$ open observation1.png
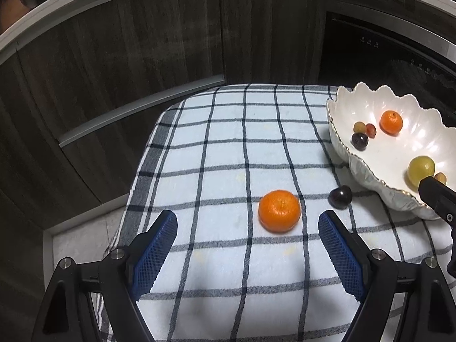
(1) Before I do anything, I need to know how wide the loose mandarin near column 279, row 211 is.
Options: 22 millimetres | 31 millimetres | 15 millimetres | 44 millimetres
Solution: 44 millimetres
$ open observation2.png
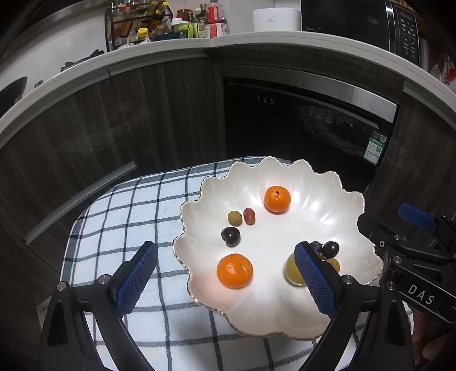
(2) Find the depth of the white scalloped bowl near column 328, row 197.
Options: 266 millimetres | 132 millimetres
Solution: 266 millimetres
